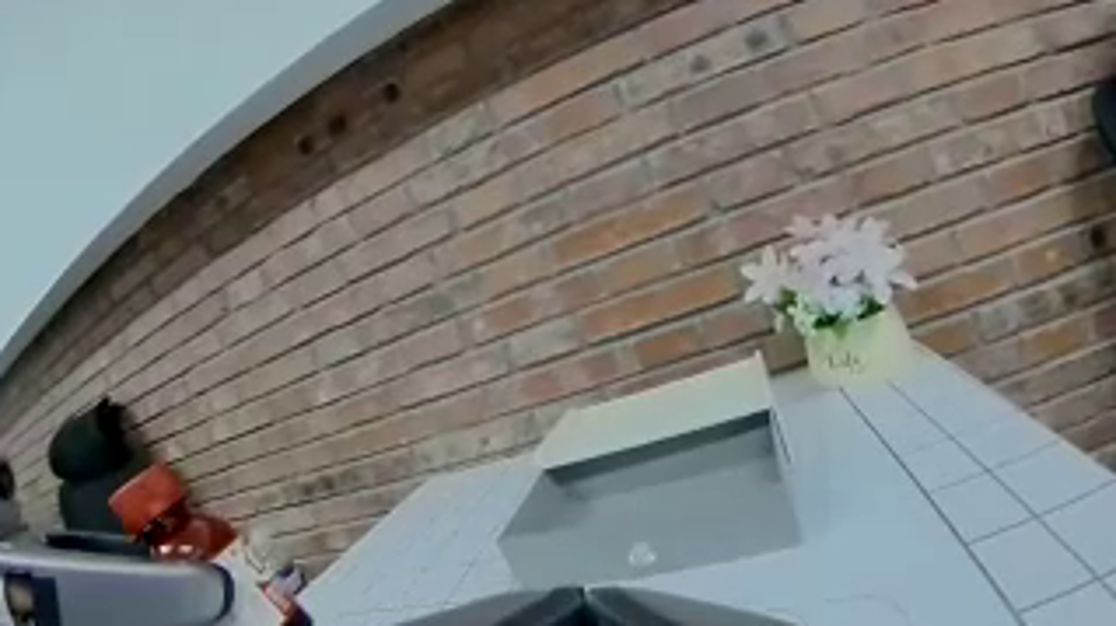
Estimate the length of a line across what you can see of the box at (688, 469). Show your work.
Actual span ≈ 26.4 cm
Opposite edges: (521, 509), (787, 447)
Apparent span = √((787 - 521)² + (509 - 447)²) = 273 px
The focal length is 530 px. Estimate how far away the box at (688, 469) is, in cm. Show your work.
Depth = focal length × actual span / apparent span = 530 × 26.4 / 273 = 51.3 cm
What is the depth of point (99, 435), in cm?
103.6
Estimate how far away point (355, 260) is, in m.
0.87
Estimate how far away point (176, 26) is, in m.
0.70
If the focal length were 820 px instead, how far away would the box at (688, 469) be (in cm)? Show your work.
Depth = focal length × actual span / apparent span = 820 × 26.4 / 273 = 79.3 cm
